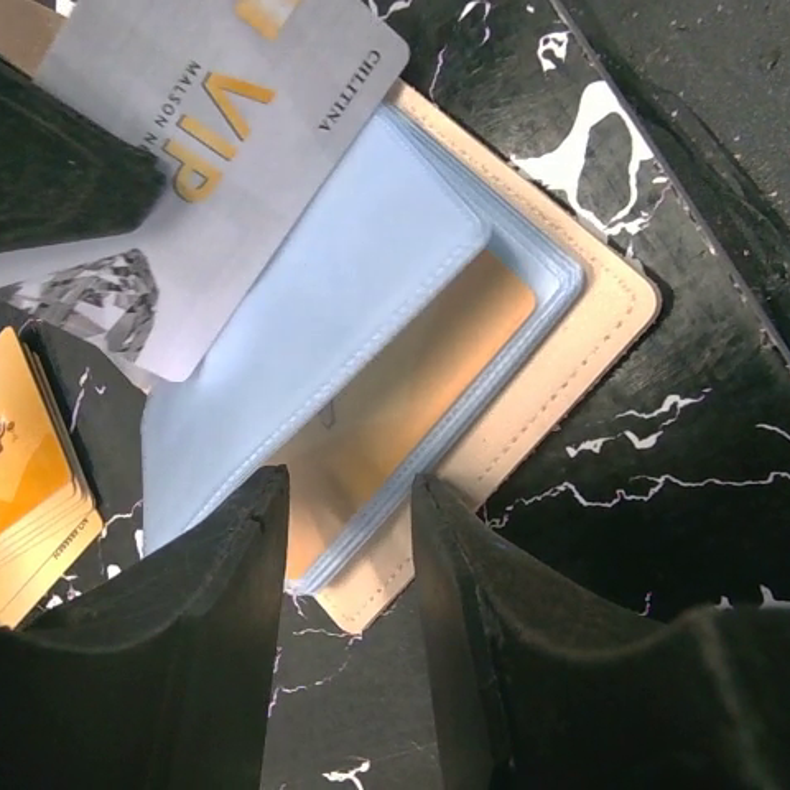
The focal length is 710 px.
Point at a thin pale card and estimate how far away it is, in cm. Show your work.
Pixel: (237, 86)
Edges: (36, 78), (301, 211)
Size in pixels = sqrt((301 - 36)^2 + (211 - 78)^2) = 297 px
True size ≈ 5.4 cm
Distance = focal length * true size / size in pixels = 710 * 5.4 / 297 = 12.9 cm
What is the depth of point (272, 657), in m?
0.122
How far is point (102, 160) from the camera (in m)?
0.126
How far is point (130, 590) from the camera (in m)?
0.084
